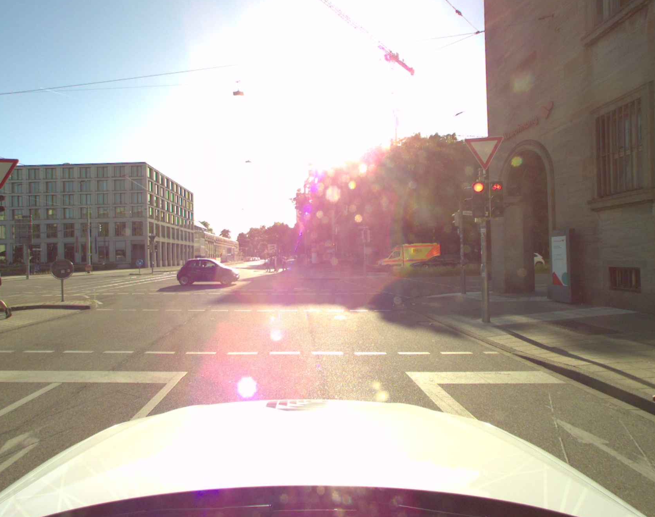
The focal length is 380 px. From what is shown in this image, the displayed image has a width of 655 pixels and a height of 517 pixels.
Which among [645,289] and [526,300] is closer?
[645,289]

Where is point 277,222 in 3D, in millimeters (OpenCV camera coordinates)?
(-10905, -7397, 78664)

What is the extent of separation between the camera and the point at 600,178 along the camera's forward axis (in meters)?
9.89

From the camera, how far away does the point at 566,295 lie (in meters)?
10.6

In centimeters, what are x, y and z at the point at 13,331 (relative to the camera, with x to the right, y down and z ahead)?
(-677, 155, 751)

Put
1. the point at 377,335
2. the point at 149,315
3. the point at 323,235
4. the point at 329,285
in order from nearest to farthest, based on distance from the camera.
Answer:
the point at 377,335 < the point at 149,315 < the point at 329,285 < the point at 323,235

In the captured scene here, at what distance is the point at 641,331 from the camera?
722 centimetres

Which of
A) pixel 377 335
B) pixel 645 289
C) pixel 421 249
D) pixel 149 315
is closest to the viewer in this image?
pixel 377 335

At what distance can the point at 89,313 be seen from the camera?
10.1m

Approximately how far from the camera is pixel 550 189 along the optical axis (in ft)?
38.4

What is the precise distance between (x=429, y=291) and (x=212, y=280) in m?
11.5

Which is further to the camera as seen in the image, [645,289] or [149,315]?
[149,315]

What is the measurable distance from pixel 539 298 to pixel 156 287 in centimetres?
1720

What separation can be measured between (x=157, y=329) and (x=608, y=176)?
437 inches

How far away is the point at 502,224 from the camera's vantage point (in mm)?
14312

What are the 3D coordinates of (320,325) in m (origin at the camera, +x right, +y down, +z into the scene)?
(-0.22, 1.54, 8.87)

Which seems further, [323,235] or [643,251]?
[323,235]

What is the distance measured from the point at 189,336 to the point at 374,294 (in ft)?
32.4

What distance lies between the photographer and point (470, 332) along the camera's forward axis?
26.6 feet

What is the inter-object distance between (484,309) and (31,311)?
12698 millimetres

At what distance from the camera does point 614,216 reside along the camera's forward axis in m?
9.52

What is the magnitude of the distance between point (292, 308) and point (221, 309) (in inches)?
85.4

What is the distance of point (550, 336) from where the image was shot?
7195 millimetres
